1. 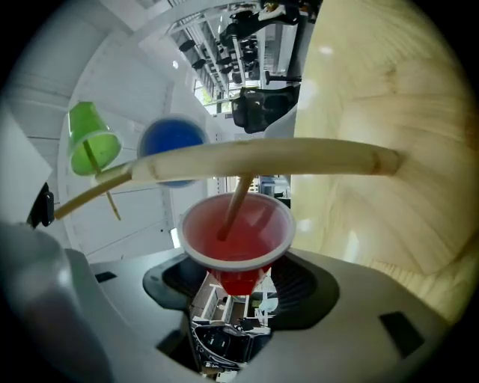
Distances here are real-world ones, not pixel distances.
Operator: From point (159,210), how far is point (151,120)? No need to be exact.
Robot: 6 feet
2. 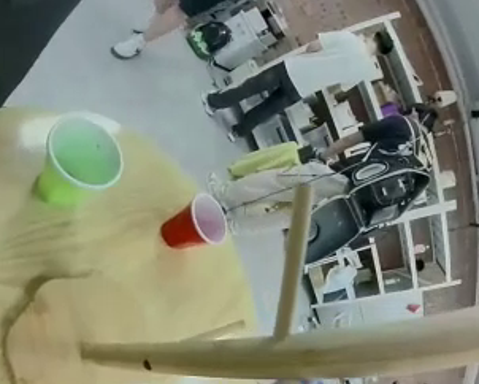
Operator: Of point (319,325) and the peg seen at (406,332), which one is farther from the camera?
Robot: point (319,325)
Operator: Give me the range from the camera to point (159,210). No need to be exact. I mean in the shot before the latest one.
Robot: 7 feet
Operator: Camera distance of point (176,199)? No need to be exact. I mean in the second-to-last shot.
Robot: 8 feet
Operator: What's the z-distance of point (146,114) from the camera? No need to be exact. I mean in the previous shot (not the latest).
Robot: 5 feet
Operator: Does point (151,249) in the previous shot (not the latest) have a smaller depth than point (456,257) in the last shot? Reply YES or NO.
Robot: YES
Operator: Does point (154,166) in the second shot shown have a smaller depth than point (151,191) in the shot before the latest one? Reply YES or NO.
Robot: YES
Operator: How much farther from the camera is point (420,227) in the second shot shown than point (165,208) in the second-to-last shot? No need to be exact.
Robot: 2 feet
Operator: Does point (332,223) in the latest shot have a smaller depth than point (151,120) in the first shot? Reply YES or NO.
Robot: YES
